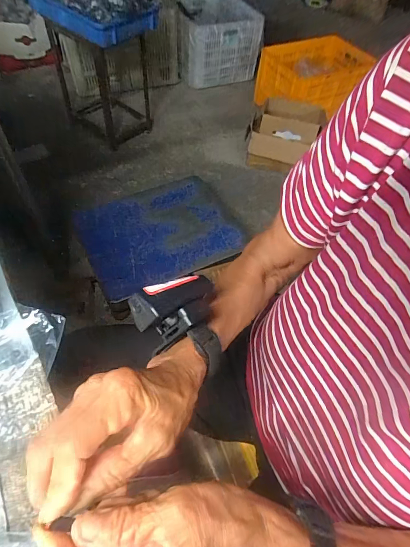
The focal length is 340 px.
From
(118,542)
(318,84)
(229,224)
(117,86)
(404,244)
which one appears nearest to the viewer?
(118,542)

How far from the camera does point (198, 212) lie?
4.046 ft

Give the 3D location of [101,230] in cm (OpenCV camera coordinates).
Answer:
(-33.6, -13.8, 110.1)

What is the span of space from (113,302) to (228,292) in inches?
28.48

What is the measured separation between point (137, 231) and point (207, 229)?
0.791ft

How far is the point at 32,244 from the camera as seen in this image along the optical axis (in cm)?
98.8

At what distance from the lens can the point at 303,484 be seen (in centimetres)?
32.4

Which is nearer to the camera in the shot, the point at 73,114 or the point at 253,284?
the point at 253,284

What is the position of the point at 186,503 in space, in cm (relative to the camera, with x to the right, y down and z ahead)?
(-1.0, 12.0, 17.8)

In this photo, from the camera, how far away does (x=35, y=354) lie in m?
0.34

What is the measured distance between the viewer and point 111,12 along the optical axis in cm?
108.3

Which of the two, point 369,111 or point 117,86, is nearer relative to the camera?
point 369,111

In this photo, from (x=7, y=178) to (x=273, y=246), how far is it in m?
0.75

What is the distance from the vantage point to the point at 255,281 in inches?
14.03

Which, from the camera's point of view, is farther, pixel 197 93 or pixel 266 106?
pixel 197 93

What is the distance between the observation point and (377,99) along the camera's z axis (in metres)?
0.22

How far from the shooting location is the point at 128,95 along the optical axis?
1875 mm

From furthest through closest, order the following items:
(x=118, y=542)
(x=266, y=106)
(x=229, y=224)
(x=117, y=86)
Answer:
1. (x=117, y=86)
2. (x=266, y=106)
3. (x=229, y=224)
4. (x=118, y=542)

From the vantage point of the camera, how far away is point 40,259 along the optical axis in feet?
3.31

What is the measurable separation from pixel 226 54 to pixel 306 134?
2.472ft

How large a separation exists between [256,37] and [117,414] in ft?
6.97

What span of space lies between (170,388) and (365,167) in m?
0.20

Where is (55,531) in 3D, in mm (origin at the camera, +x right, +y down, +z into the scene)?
(-76, 131, 173)
